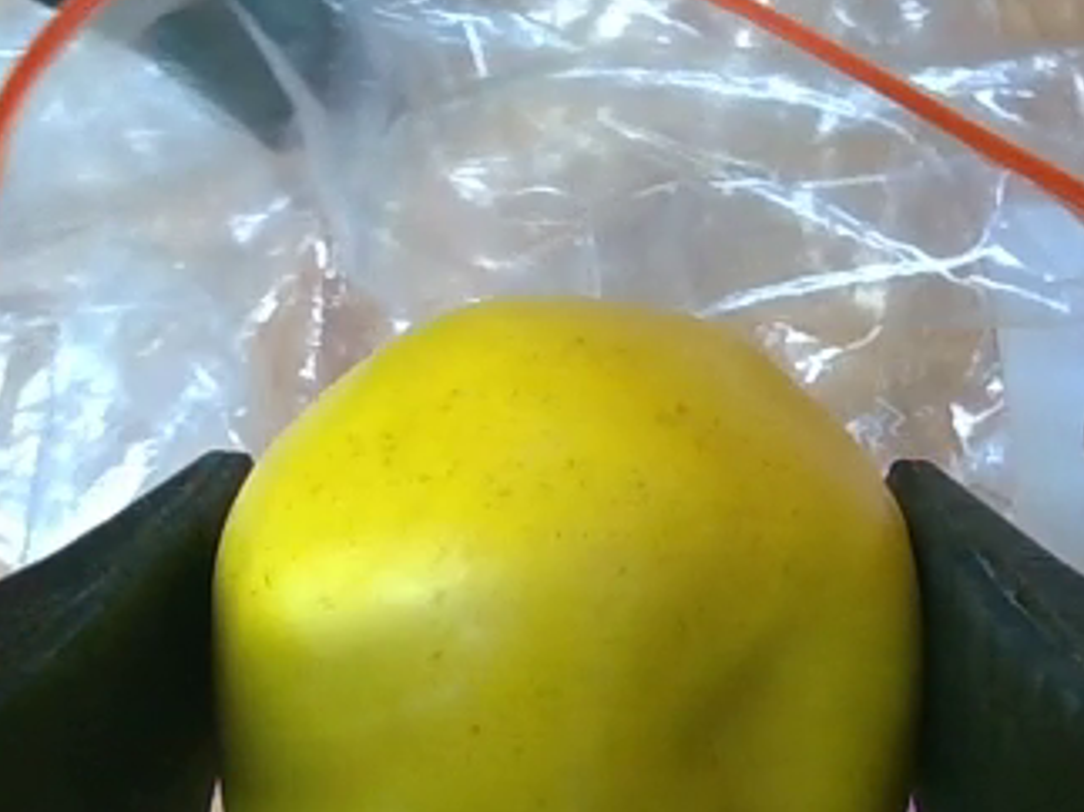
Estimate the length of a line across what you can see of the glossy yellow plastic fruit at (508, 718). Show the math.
Actual size ≈ 5.9 cm
Opposite edges: (223, 718), (911, 718)
Size in pixels = 911 - 223 = 688 px
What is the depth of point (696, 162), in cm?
21.0
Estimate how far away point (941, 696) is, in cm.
12.2
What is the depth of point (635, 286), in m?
0.216
